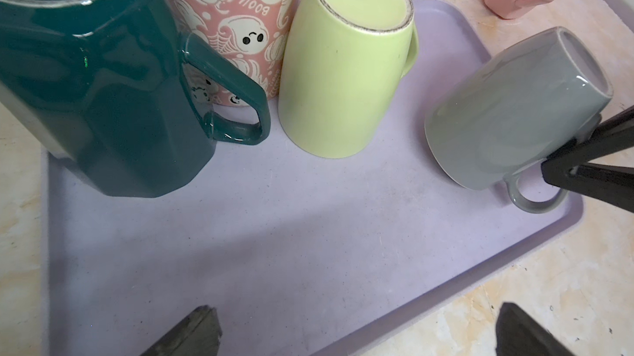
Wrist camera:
Centering the claw on the grey mug @ 530,102 means moving it 11 cm right and 4 cm up.
For the arm to point straight at the light green mug @ 354,39, its up/down shift in the gripper's own frame is 7 cm up.
The side-to-side move that centers the gripper on the lavender tray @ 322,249 is 2 cm left.
